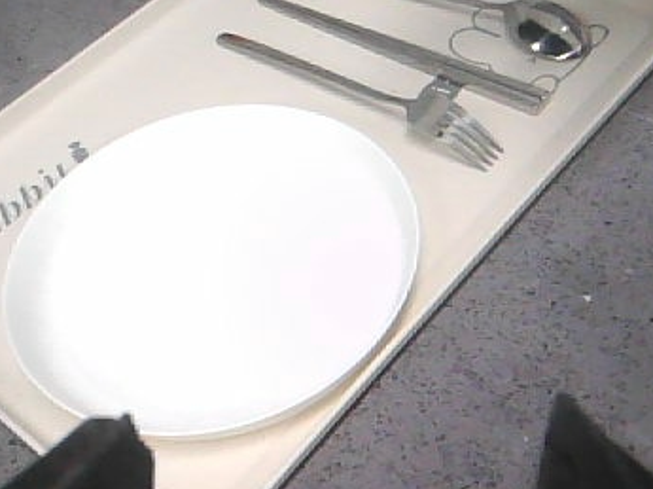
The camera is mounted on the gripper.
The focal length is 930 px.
[request] Tell me the width of the white plate in the real world.
[reply] 0.181 m.
[request] I want to know how far the white plate is from the camera.
[reply] 0.420 m.
[request] distance camera the fork
[reply] 0.445 m.
